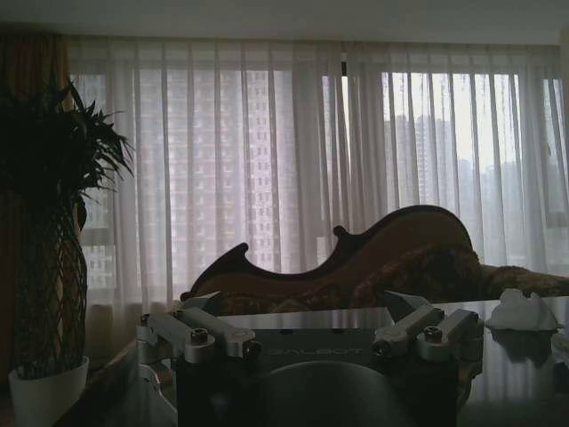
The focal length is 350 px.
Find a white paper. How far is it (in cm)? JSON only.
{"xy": [520, 311], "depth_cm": 56.6}
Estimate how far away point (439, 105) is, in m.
2.716
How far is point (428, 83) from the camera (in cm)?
271.6
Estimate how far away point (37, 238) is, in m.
1.668
